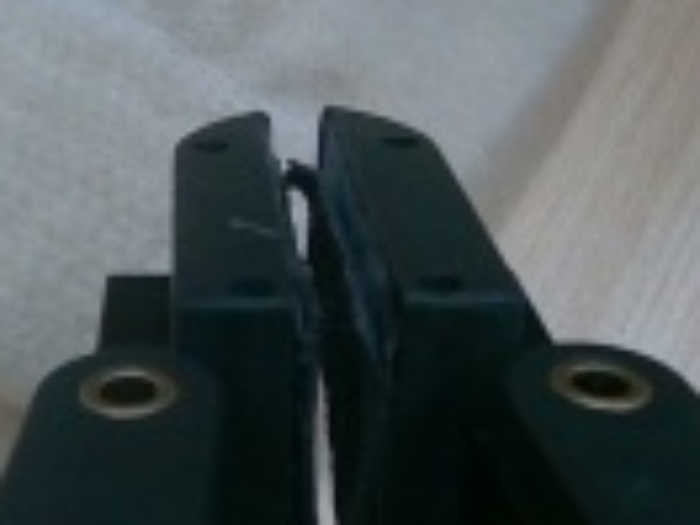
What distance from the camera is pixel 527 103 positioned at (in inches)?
7.37

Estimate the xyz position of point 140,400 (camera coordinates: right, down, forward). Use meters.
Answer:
(-0.014, 0.009, 0.077)

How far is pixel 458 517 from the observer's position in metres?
0.086

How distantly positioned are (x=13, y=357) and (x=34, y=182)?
0.024 meters

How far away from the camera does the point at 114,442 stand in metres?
0.070

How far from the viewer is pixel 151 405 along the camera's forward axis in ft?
0.242

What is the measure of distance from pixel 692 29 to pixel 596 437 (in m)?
0.156

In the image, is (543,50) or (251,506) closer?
(251,506)

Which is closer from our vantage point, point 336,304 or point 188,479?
point 188,479

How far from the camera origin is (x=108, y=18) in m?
0.160

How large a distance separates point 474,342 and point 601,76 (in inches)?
5.15

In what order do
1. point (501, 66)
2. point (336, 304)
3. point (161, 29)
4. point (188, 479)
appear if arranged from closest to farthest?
1. point (188, 479)
2. point (336, 304)
3. point (161, 29)
4. point (501, 66)

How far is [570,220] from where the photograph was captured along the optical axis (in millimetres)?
190

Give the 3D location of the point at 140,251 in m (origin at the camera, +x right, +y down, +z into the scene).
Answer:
(-0.028, -0.001, 0.151)

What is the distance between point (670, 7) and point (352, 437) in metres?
0.145

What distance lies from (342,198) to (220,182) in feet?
0.036

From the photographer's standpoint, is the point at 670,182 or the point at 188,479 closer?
the point at 188,479

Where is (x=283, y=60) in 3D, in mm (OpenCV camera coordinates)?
(-10, -29, 163)

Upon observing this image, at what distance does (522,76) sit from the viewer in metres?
0.186

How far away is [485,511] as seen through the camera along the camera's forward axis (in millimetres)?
84

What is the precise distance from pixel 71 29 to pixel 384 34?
0.150 ft

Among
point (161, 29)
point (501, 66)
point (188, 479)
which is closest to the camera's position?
point (188, 479)

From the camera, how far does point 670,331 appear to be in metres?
0.186
